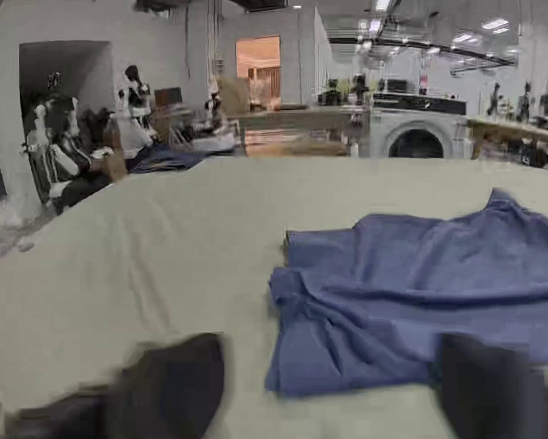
Q1. Out of pixel (296, 283) and pixel (104, 229), which one is the farther away?
A) pixel (296, 283)
B) pixel (104, 229)
A1. B)

Q2. Out of pixel (277, 16) and pixel (336, 92), which one is the farther away?
A) pixel (277, 16)
B) pixel (336, 92)
A2. A)

Q3. Out of pixel (235, 259) and pixel (172, 19), which one is the farther away?
A) pixel (172, 19)
B) pixel (235, 259)
A3. A)

Q4. what depth is pixel (167, 68) at
A) 16.1 ft
B) 7.5 ft
A4. A)

